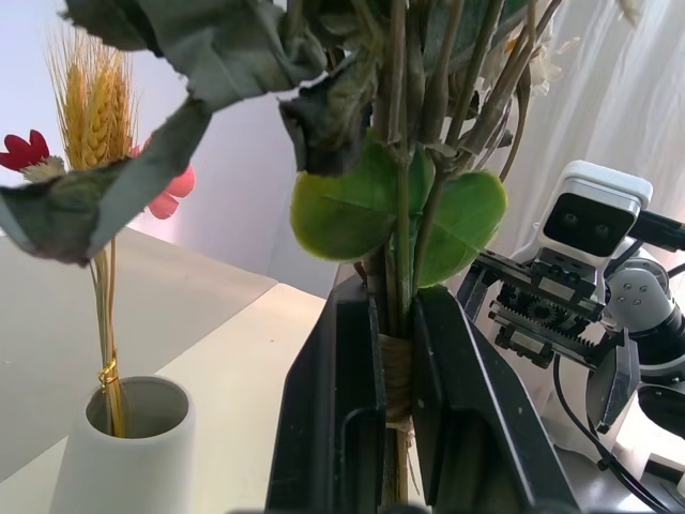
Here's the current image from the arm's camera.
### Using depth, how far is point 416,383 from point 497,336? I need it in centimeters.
20.6 centimeters

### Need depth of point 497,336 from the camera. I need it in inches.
10.3 inches

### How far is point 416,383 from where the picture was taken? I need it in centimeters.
7.6 centimeters

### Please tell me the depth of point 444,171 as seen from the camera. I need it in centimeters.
8.1 centimeters

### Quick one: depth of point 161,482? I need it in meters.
0.217 meters

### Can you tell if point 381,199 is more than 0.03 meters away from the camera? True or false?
true

